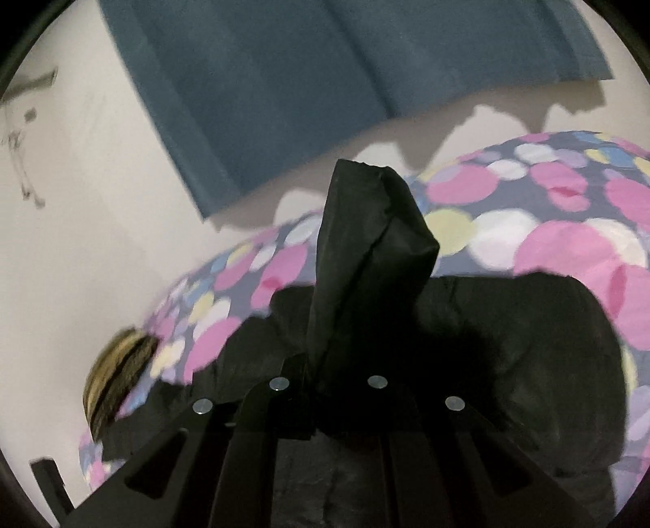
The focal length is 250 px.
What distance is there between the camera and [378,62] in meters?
0.381

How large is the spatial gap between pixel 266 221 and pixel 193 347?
48.6 centimetres

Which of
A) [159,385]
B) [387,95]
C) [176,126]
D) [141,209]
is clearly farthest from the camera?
[141,209]

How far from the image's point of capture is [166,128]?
530mm

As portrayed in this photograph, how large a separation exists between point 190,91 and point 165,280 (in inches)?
37.52

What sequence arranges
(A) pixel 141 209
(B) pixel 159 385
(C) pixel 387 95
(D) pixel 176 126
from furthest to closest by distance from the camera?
(A) pixel 141 209 > (D) pixel 176 126 > (C) pixel 387 95 > (B) pixel 159 385

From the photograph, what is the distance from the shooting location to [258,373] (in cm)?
30.0

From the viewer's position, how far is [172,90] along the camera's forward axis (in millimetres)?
438

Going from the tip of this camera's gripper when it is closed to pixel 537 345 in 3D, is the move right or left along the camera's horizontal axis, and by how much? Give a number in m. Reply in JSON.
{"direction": "right", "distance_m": 0.176}

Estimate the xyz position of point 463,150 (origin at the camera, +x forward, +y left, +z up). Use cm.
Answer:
(56.2, -37.5, 34.3)

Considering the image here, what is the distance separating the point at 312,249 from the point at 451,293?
1.028 feet

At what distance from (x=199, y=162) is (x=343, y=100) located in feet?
1.412

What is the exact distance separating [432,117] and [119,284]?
1387mm

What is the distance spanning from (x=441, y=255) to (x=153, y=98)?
0.841 meters

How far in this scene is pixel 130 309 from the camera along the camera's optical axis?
89.2 cm

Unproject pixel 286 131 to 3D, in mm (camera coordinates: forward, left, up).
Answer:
(517, 101, 337)

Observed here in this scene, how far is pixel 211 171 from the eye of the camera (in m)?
0.608

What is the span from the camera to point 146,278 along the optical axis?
3.296ft

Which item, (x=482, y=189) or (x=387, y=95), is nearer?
(x=482, y=189)

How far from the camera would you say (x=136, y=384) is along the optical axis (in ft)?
1.621

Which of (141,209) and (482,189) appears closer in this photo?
(482,189)

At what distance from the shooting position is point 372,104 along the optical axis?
48.7 cm

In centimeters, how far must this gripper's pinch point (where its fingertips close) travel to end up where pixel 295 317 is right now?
22.1

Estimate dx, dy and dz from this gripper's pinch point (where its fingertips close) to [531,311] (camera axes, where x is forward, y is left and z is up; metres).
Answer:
(0.047, -0.191, 0.001)

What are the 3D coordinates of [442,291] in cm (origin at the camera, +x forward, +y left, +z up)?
(25.1, -12.3, -1.9)

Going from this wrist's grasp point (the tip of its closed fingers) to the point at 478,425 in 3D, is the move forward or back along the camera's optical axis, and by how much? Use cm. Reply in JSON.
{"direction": "back", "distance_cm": 7.5}

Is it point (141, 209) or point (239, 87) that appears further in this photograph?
point (141, 209)
